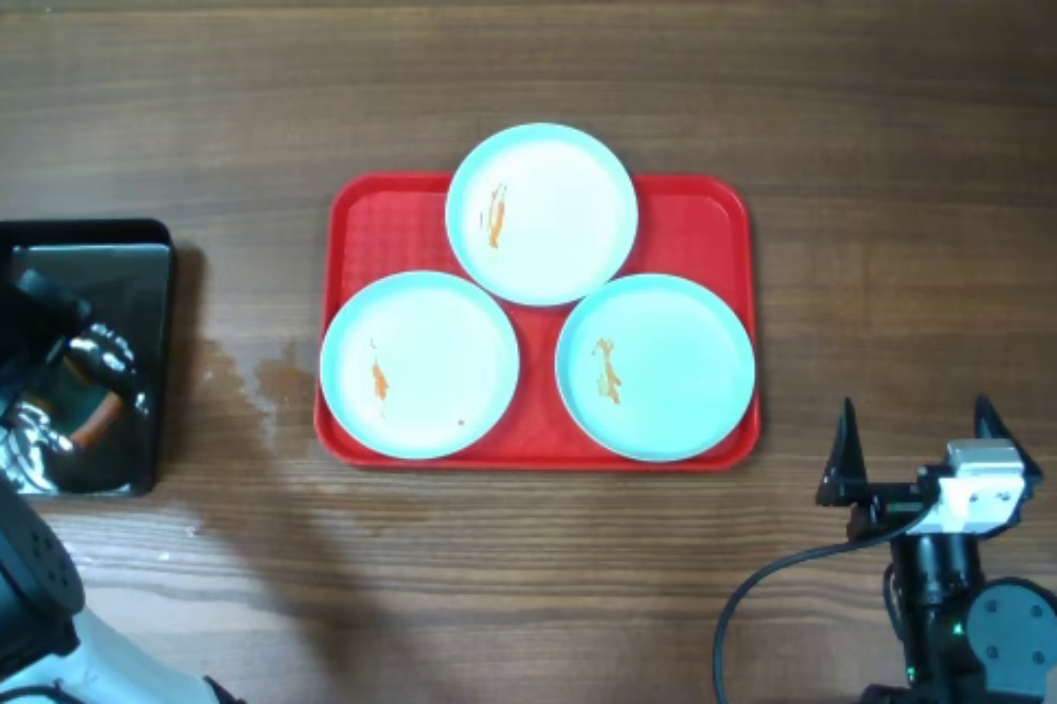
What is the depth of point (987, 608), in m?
0.59
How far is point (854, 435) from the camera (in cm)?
71.8
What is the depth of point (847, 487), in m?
0.69
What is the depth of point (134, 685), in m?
0.59
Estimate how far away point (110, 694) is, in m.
0.57
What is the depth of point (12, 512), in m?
0.49
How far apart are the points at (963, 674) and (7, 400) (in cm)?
72.2
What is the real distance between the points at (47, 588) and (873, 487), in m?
0.52
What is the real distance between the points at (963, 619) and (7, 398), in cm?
71.3
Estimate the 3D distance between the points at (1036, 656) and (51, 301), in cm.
76.9
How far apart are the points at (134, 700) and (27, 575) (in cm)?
14.6
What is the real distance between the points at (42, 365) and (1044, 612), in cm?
74.1
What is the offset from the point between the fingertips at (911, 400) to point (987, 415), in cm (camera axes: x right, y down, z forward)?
4.7, 1.1, -2.2
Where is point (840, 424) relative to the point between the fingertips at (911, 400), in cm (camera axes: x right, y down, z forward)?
-5.2, 1.8, 0.0
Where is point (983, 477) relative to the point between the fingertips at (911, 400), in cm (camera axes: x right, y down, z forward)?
5.2, 5.7, -0.5
